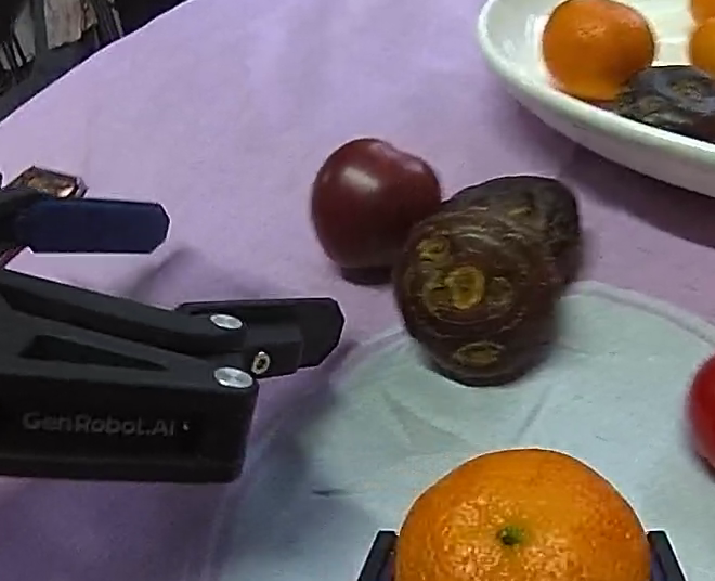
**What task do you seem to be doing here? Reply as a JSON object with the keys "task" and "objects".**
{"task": "picking up and sorting produce on a table", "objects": ["orange citrus fruit", "round red produce", "dark brown root-like items", "white dish"]}

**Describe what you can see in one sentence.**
A black gripper marked GenRobot.AI reaches in from the left over a table with a purple cloth, where there are orange citrus fruits, round red produce, a dark brown knobbly root-like item and a white dish holding more of the same kinds of food.

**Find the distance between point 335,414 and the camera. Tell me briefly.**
Close to 17.6cm.

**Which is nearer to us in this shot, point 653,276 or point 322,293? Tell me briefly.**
Point 653,276, I think.

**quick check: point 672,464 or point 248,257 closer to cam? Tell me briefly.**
Closer: point 672,464

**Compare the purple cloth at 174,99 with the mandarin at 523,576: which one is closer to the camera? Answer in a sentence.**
It's the mandarin.

